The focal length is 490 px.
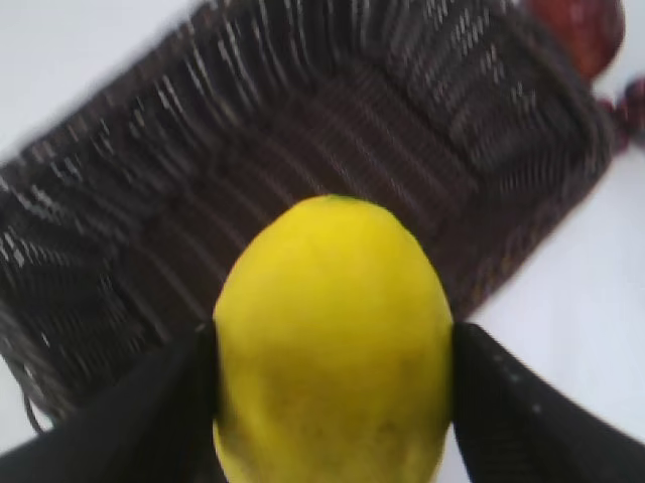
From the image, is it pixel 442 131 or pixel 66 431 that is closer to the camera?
pixel 66 431

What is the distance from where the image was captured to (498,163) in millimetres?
371

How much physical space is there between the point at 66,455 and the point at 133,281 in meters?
0.293

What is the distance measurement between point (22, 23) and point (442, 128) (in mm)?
374

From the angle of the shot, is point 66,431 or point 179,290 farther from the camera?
point 179,290

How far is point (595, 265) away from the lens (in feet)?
1.205

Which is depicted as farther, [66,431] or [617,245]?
[617,245]

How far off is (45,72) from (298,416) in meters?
0.423

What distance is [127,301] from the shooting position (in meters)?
0.338

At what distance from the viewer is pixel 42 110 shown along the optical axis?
40.3cm

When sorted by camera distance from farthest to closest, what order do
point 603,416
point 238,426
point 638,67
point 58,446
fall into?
1. point 638,67
2. point 603,416
3. point 238,426
4. point 58,446

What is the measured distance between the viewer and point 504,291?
13.97 inches

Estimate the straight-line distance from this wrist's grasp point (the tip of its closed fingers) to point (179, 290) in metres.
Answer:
0.244

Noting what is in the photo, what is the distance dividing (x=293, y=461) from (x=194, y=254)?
0.869ft

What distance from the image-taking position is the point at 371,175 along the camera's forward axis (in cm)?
38.1

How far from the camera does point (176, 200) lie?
368mm

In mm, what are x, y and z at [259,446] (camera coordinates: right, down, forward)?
(-13, 47, 105)

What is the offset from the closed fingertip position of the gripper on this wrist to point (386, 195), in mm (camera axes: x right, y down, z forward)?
(46, -58, 255)

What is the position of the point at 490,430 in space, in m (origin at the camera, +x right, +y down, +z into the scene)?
(0.031, 0.039, 0.094)

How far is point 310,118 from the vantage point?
0.399 meters

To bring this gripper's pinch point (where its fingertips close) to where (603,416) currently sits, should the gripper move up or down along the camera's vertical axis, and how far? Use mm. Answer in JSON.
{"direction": "down", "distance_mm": 89}

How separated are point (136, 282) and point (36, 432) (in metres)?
0.107

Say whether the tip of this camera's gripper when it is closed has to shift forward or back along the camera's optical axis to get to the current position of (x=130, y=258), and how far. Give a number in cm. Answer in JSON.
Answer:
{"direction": "forward", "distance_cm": 23.1}

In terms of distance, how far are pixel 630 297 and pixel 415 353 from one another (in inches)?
12.80

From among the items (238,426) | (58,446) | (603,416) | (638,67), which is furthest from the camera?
(638,67)

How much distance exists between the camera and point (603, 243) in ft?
1.229

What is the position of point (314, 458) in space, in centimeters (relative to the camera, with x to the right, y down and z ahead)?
(-0.2, 4.8, 10.3)
